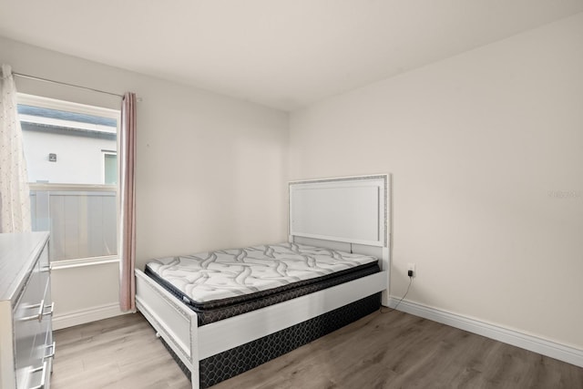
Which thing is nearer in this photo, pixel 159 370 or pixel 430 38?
pixel 159 370

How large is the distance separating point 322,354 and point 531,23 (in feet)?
9.46

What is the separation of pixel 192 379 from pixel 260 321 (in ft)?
1.67

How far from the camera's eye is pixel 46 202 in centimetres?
261

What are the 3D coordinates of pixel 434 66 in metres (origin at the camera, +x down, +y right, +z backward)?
(-1.22, 1.36, -2.73)

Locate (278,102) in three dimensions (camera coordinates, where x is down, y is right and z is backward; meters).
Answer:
(-1.24, -0.18, -3.88)

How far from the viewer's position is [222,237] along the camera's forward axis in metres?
3.56

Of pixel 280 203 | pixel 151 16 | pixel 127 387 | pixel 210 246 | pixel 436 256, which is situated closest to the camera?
pixel 127 387

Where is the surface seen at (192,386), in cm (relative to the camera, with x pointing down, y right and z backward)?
(113, -58, -170)

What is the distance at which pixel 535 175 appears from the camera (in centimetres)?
219

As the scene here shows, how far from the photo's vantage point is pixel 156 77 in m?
3.07

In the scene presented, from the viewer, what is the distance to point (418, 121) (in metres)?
2.86

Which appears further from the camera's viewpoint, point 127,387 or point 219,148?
point 219,148

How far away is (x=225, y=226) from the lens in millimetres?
3588

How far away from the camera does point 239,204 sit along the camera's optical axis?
3.72m

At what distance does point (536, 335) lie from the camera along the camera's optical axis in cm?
217

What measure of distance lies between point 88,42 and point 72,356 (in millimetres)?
2449

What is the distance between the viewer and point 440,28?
2193 mm

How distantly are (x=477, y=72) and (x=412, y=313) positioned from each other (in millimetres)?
2295

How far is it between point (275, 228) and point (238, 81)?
2.00 metres

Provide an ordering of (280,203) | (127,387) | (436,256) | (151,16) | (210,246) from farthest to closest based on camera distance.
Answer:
(280,203), (210,246), (436,256), (151,16), (127,387)

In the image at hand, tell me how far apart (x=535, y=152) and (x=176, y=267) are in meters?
3.07

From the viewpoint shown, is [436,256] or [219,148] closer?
[436,256]
